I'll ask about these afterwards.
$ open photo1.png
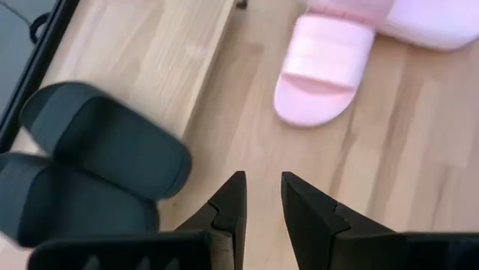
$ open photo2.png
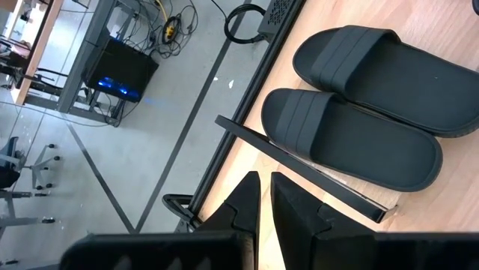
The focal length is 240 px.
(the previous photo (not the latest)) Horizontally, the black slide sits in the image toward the left.
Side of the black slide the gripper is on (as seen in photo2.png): left
